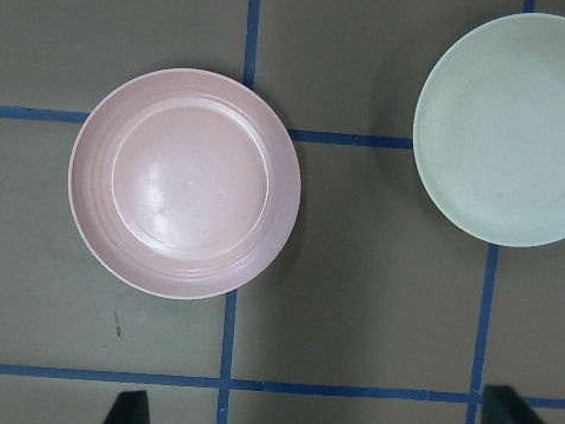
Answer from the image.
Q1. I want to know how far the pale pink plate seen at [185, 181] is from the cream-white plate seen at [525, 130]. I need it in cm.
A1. My estimate is 31.2 cm.

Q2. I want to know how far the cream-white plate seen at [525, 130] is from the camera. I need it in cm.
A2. I'd estimate 50.0 cm.

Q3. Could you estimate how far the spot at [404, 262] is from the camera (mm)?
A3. Around 517 mm.

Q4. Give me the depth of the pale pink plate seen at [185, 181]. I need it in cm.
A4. I'd estimate 49.4 cm.

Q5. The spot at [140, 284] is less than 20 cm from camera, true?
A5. no

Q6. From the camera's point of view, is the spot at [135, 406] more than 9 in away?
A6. no

